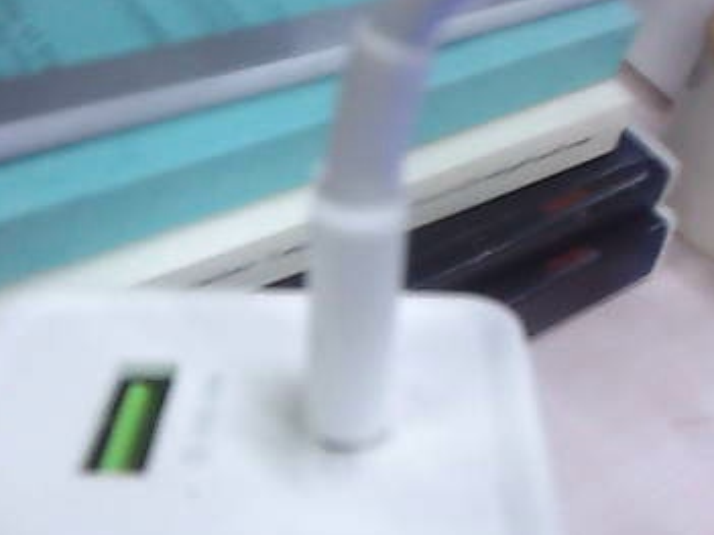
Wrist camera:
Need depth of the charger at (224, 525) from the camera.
Maybe 2.6 in.
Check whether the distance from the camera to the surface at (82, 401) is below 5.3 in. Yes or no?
yes
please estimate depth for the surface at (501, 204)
The surface at (501, 204) sits about 12.7 in away.
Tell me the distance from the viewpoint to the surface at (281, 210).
10.2 in or so.
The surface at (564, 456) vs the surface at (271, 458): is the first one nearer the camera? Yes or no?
no
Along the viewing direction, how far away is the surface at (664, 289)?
That's 15.1 in.
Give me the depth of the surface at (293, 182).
Roughly 10.4 in.
